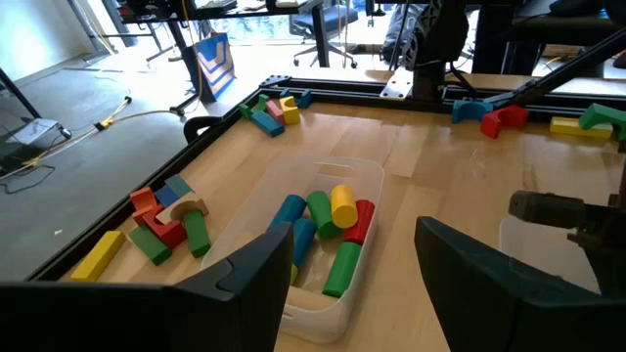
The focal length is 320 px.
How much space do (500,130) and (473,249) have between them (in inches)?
20.43

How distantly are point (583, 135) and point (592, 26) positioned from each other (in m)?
0.34

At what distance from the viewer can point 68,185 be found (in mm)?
2240

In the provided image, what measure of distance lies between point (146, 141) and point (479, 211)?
271.7 centimetres

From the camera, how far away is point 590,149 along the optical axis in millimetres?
452

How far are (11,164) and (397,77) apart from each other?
3.24m

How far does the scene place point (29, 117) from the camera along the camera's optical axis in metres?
2.96

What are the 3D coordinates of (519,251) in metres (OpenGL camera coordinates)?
(0.224, -0.080, -0.345)

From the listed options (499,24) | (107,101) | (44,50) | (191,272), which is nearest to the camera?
(191,272)

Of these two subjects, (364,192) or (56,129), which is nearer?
(364,192)

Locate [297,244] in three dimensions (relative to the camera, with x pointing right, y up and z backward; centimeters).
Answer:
(-2.0, -7.4, -35.8)

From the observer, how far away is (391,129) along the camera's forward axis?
565mm

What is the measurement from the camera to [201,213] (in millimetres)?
451

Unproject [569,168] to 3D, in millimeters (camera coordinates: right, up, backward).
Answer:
(348, 14, -429)

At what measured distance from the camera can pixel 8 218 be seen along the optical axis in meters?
2.04

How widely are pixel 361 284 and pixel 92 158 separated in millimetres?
2812

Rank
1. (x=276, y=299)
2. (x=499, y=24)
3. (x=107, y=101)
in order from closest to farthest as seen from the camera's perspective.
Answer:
1. (x=276, y=299)
2. (x=499, y=24)
3. (x=107, y=101)

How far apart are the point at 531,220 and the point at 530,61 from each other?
821mm

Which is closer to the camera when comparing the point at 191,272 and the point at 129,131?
the point at 191,272

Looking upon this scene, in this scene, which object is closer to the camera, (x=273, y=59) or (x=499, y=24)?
(x=499, y=24)

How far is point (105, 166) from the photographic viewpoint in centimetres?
235.5

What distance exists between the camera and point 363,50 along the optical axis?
3.18m

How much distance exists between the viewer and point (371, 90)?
26.84 inches
